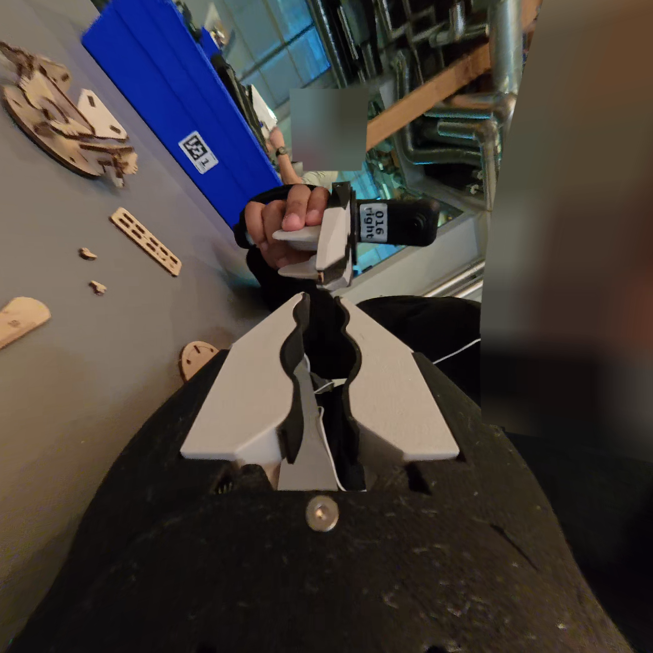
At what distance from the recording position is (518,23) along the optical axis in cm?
194.5

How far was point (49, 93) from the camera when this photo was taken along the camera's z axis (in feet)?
0.48

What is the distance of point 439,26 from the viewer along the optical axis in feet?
8.25

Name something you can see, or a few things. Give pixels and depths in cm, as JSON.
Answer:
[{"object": "blue bin", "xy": [176, 105], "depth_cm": 32.9}, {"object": "partly built wooden assembly", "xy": [59, 117], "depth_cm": 15.1}, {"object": "slotted wooden strip", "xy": [145, 239], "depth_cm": 20.0}]

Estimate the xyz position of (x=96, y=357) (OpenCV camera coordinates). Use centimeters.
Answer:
(-10.3, 1.4, 12.3)

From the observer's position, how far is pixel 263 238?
26.1 cm

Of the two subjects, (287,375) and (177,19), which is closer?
(287,375)

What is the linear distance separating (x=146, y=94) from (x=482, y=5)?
2884 mm

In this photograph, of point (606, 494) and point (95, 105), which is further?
point (606, 494)

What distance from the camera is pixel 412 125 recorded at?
142.17 inches

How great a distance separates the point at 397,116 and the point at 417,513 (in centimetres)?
322.3

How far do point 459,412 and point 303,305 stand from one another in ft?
0.26

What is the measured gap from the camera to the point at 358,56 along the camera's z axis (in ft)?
14.33

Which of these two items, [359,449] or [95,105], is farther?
[95,105]

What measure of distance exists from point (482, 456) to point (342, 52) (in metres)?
6.89

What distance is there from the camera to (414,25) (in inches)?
123.07

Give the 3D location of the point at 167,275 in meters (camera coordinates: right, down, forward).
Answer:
(-0.120, -0.038, 0.207)

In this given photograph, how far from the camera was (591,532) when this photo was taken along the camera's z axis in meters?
0.22
